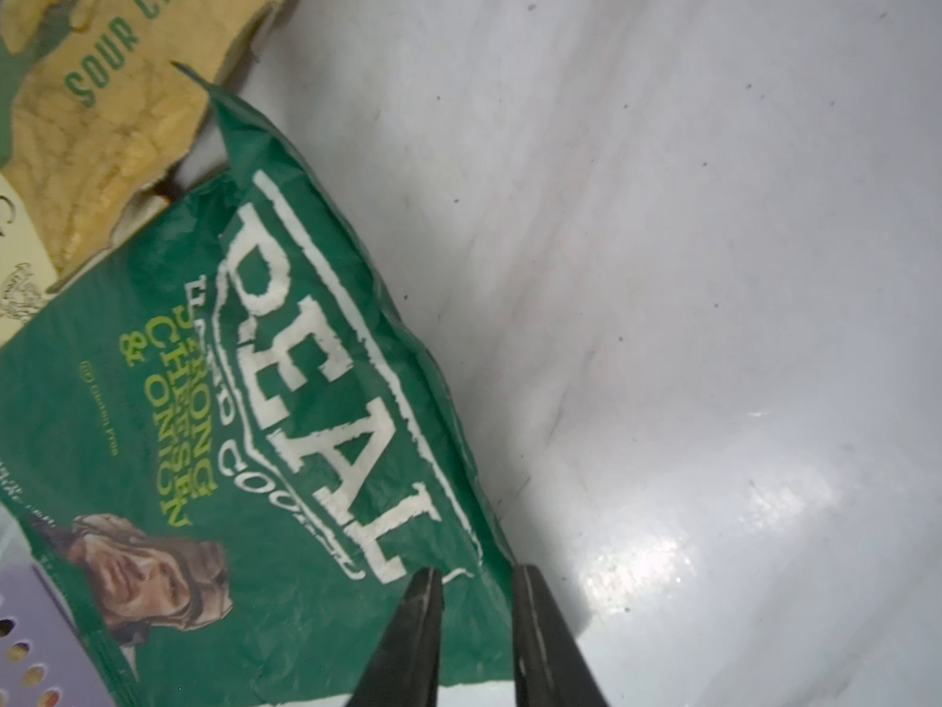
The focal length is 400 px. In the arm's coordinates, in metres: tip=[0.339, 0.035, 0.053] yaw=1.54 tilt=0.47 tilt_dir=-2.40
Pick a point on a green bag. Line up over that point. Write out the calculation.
Green bag: at (210, 432)
Where the gripper would land: (517, 510)
Gap right in the picture ≈ -0.105 m
Gap up in the picture ≈ 0.019 m
Picture right, in the arm's axes = (cos(yaw), sin(yaw)) = (cos(1.54), sin(1.54)) = (0.031, 1.000)
Picture up, in the arm's axes = (-sin(yaw), cos(yaw)) = (-1.000, 0.031)
Move = gap right * picture right + gap up * picture up = -0.105 * (0.031, 1.000) + 0.019 * (-1.000, 0.031) = (-0.022, -0.104) m
New position = tip + move = (0.339, 0.035) + (-0.022, -0.104) = (0.317, -0.069) m
Length of the move = sqrt((-0.022)^2 + (-0.104)^2) = 0.106 m
Lined up already (within 0.02 m)? 0.106 >= 0.02, so no
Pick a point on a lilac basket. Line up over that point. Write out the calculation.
Lilac basket: at (3, 662)
Where the gripper would land: (517, 510)
Gap right in the picture ≈ -0.264 m
Gap up in the picture ≈ -0.113 m
Picture right, in the arm's axes = (cos(yaw), sin(yaw)) = (cos(1.54), sin(1.54)) = (0.031, 1.000)
Picture up, in the arm's axes = (-sin(yaw), cos(yaw)) = (-1.000, 0.031)
Move = gap right * picture right + gap up * picture up = -0.264 * (0.031, 1.000) + (-0.113) * (-1.000, 0.031) = (0.105, -0.268) m
New position = tip + move = (0.339, 0.035) + (0.105, -0.268) = (0.444, -0.233) m
Length of the move = sqrt(0.105^2 + (-0.268)^2) = 0.288 m
Lined up already (within 0.02 m)? 0.288 >= 0.02, so no
